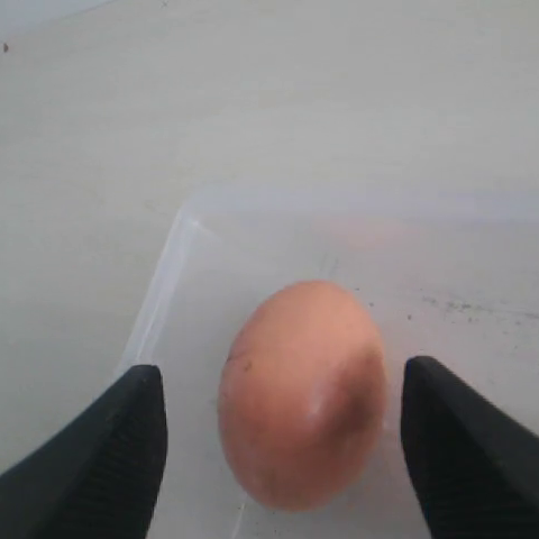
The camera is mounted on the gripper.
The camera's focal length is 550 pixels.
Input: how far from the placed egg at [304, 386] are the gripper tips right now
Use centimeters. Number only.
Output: 0.6
